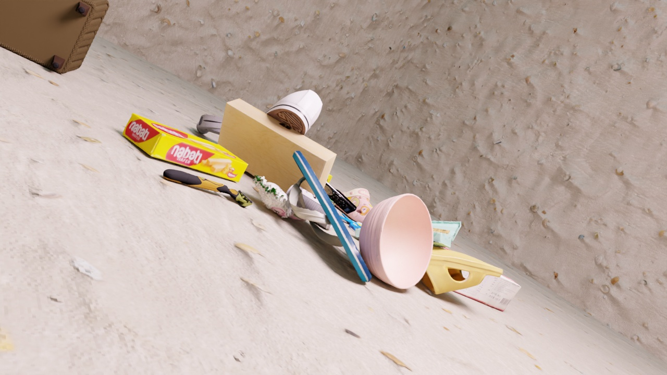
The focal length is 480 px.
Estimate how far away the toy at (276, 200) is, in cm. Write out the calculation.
Endpoints: (254, 176), (299, 219)
Real size ≈ 10.6 cm
Size in the image = sqrt((299 - 254)^2 + (219 - 176)^2) = 62 px
Distance from the camera = focal length * real size / size in the image = 480 * 10.6 / 62 = 82.1 cm
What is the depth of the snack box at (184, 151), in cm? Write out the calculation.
Endpoints: (124, 128), (243, 172)
Real size ≈ 21.9 cm
Size in the image = sqrt((243 - 124)^2 + (172 - 128)^2) = 127 px
Distance from the camera = focal length * real size / size in the image = 480 * 21.9 / 127 = 82.8 cm
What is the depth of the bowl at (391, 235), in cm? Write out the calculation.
Endpoints: (402, 194), (402, 289)
Real size ≈ 15.6 cm
Size in the image = 289 - 194 = 95 px
Distance from the camera = focal length * real size / size in the image = 480 * 15.6 / 95 = 78.8 cm
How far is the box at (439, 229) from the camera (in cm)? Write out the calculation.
Endpoints: (354, 233), (457, 233)
Real size ≈ 21.3 cm
Size in the image = 457 - 354 = 103 px
Distance from the camera = focal length * real size / size in the image = 480 * 21.3 / 103 = 99.3 cm
